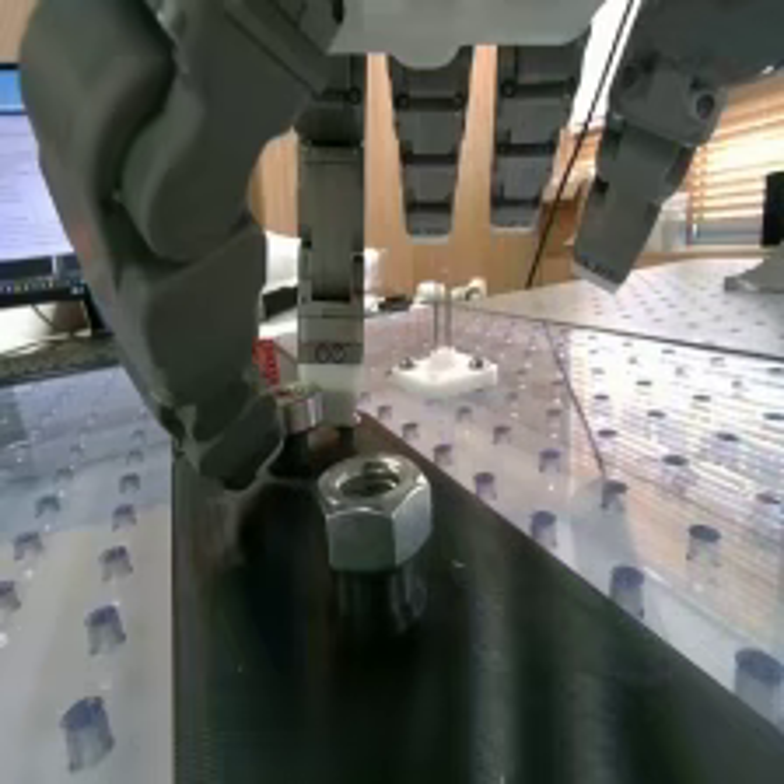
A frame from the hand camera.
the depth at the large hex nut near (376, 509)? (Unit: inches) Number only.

3.0

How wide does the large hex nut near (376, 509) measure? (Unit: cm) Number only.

1.7

